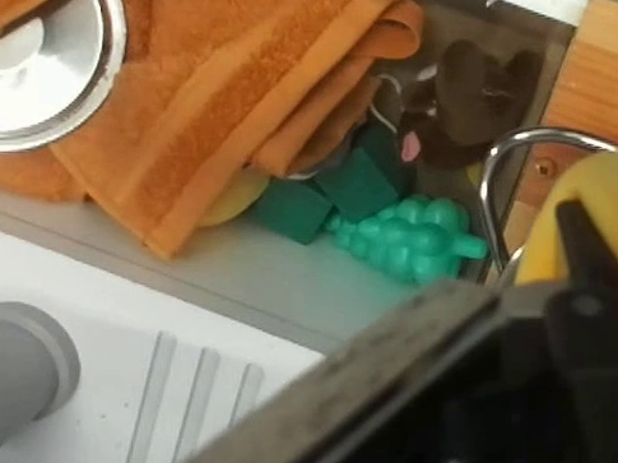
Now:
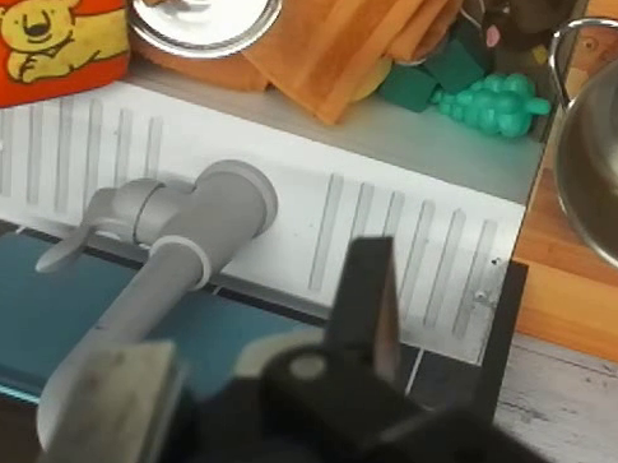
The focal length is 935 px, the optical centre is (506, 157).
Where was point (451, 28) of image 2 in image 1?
[354, 132]
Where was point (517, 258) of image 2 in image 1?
out of view
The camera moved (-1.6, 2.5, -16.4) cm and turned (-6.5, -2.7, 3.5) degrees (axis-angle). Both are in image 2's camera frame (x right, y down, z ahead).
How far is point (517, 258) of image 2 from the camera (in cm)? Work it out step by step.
In image 1: out of view, so can't triangulate
Depth by eye: about 57.8 cm
